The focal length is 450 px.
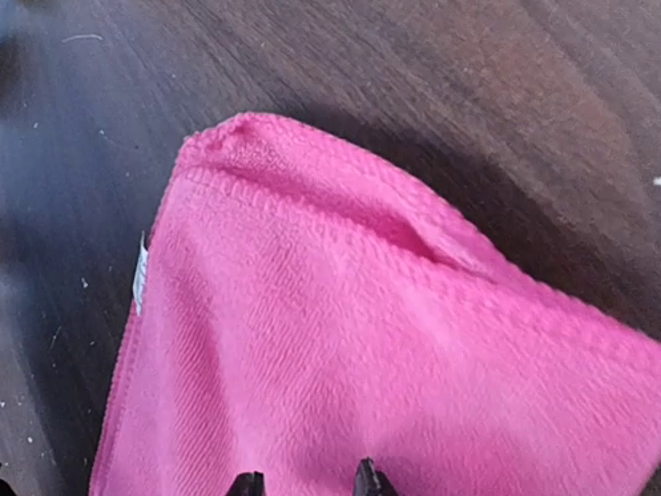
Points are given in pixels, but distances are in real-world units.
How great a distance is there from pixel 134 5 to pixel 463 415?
0.700ft

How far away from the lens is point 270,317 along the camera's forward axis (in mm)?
117

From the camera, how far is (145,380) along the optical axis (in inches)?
5.75

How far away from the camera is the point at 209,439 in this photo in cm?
12.5

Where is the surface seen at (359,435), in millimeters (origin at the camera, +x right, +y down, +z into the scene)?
(7, 45, 103)

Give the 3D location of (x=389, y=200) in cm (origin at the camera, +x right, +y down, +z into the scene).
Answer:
(1.3, -1.1, 10.3)

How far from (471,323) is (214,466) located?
8.9 cm

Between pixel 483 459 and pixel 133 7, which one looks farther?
pixel 133 7

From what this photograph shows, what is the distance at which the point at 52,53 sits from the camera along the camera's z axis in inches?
8.87

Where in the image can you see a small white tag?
[141, 274]

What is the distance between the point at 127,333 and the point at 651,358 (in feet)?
0.54

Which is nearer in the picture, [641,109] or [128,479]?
[641,109]

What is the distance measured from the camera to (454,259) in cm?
9.4

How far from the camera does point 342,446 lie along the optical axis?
0.10 meters

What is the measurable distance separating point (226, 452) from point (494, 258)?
0.304 feet

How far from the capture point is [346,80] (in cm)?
12.0

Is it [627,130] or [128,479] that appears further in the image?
[128,479]

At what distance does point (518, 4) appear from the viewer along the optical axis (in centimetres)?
9.7
